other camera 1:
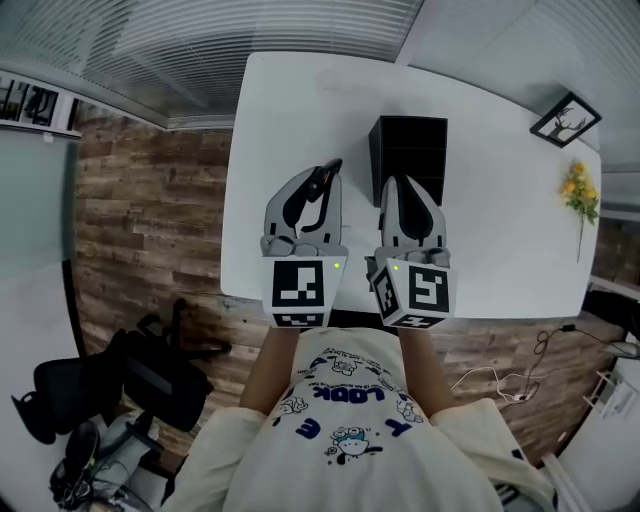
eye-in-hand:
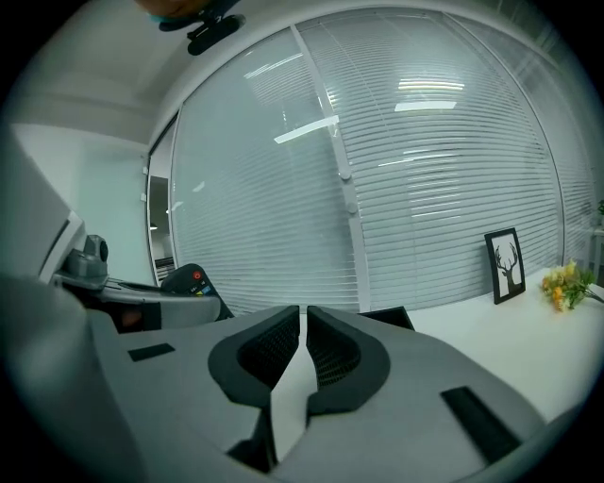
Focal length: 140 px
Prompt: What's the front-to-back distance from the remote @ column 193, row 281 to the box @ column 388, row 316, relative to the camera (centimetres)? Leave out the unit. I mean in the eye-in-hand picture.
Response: 8.4

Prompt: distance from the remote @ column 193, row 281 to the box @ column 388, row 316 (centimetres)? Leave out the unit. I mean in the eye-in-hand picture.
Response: 27.6

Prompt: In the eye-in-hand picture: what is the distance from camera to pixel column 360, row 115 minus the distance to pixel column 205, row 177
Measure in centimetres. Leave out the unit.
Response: -28.5

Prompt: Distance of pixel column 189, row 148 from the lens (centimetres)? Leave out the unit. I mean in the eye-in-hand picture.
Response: 72.5

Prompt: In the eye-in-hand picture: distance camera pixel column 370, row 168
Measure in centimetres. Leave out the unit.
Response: 38.4

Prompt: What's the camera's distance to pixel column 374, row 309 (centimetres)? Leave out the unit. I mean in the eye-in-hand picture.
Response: 40.6

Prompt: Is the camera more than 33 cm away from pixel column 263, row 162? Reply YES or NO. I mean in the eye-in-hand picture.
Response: YES

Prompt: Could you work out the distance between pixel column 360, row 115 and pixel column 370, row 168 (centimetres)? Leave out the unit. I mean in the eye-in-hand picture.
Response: 20.0

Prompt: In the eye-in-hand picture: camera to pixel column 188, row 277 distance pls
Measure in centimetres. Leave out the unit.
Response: 11.3

